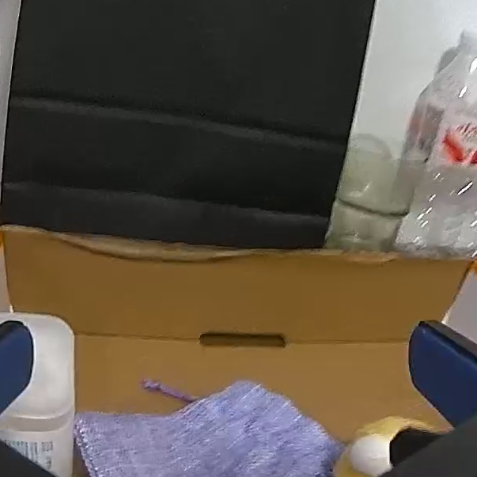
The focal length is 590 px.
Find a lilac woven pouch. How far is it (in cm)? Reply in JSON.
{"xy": [245, 436], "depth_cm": 28.5}
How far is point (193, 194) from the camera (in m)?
0.44
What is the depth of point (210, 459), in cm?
26.6
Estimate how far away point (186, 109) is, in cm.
42.1
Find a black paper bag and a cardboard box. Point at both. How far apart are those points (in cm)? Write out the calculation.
Black paper bag: at (196, 11), depth ≈ 40.1 cm
Cardboard box: at (311, 325), depth ≈ 38.9 cm
Difference in the image plane ≈ 23.0 cm
Depth difference = 40.1 − 38.9 = 1.2 cm
Straight-line distance = √(difference in the image plane² + depth difference²) = √(23.0² + 1.2²) = 23.0 cm
